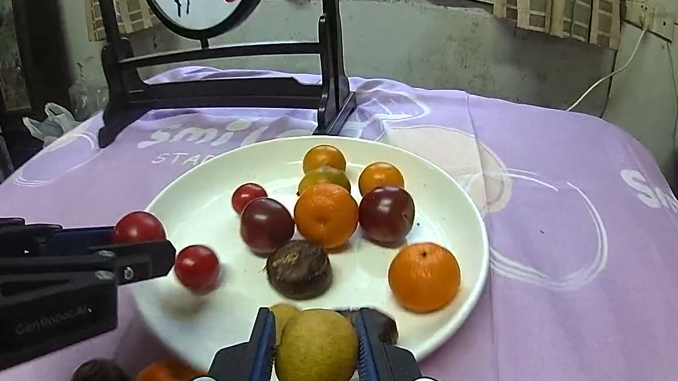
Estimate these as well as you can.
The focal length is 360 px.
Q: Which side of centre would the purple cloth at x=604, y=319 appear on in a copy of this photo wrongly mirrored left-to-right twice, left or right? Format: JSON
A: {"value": "right"}
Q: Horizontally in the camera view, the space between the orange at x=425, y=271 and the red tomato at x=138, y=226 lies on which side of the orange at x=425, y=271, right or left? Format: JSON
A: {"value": "left"}
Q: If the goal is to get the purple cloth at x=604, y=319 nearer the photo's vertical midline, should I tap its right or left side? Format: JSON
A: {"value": "right"}
